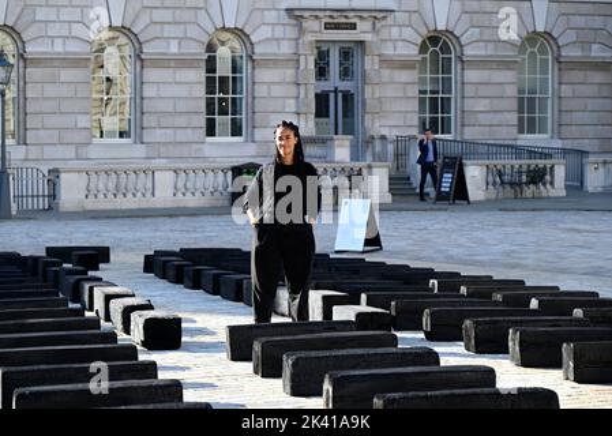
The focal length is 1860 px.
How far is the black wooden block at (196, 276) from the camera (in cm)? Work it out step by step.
Edges: (184, 268), (213, 268)
Real size ≈ 31.7 cm
Size in the image = 213 - 184 = 29 px
Depth = focal length × real size / size in the image = 1860 × 31.7 / 29 = 2033.2 cm
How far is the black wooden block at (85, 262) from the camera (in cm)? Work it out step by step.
Edges: (71, 261), (99, 261)
Real size ≈ 34.6 cm
Size in the image = 99 - 71 = 28 px
Depth = focal length × real size / size in the image = 1860 × 34.6 / 28 = 2298.4 cm
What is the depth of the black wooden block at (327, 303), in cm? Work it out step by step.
Edges: (308, 302), (350, 302)
Real size ≈ 35.3 cm
Size in the image = 350 - 308 = 42 px
Depth = focal length × real size / size in the image = 1860 × 35.3 / 42 = 1563.3 cm
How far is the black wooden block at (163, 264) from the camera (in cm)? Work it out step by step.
Edges: (153, 259), (183, 259)
Real size ≈ 34.9 cm
Size in the image = 183 - 153 = 30 px
Depth = focal length × real size / size in the image = 1860 × 34.9 / 30 = 2163.8 cm
